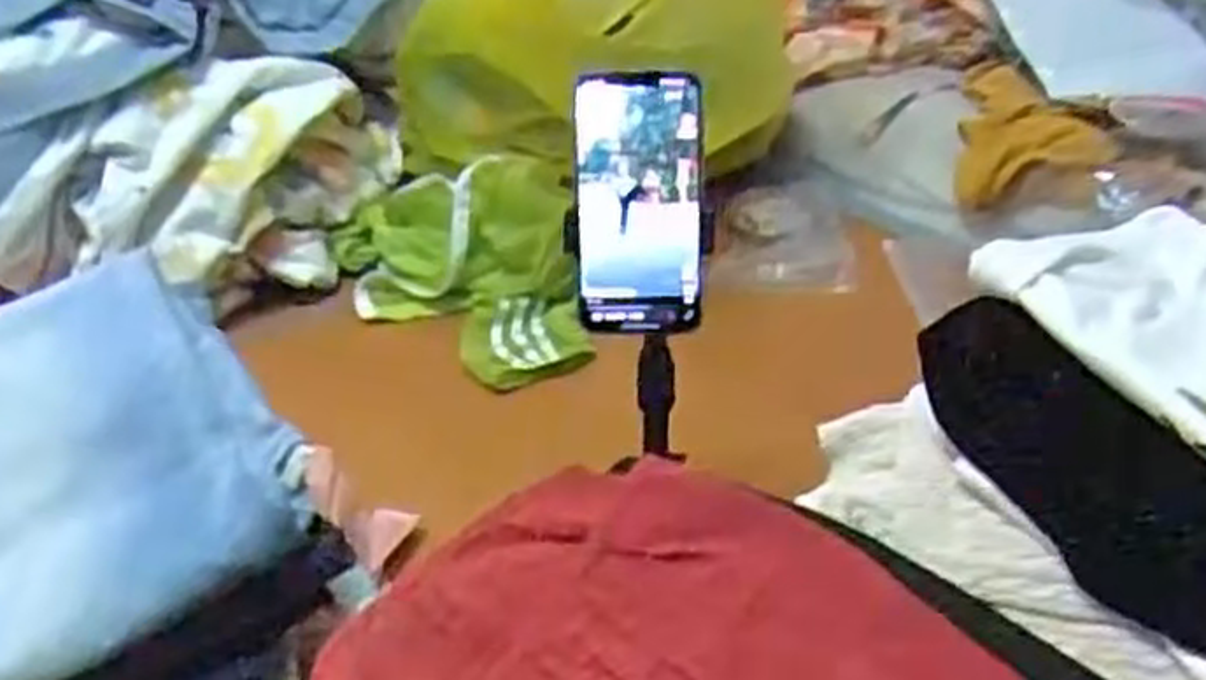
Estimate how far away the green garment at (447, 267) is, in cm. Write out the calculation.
Edges: (339, 262), (573, 262)
True span parallel to the image plane ≈ 19.8 cm
Span in the image = 573 − 339 = 234 px
Focal length ≈ 1260 px
Distance = focal length × true span / span in the image = 1260 × 19.8 / 234 = 106.6 cm
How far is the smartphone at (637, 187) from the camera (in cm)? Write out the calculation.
Edges: (639, 71), (637, 333)
True span parallel to the image plane ≈ 15.3 cm
Span in the image = √((639 − 637)² + (333 − 71)²) = 262 px
Distance = focal length × true span / span in the image = 1260 × 15.3 / 262 = 73.6 cm
